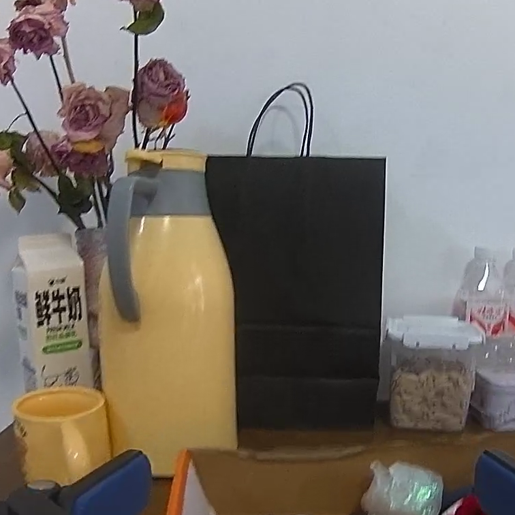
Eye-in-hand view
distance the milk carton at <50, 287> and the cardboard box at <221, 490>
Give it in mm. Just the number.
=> 305
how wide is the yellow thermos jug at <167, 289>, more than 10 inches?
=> No
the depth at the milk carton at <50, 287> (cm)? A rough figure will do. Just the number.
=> 51
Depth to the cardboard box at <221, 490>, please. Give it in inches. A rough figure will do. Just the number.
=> 15
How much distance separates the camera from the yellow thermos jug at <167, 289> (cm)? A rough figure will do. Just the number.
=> 44
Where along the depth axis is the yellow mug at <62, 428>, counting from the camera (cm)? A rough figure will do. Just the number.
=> 40
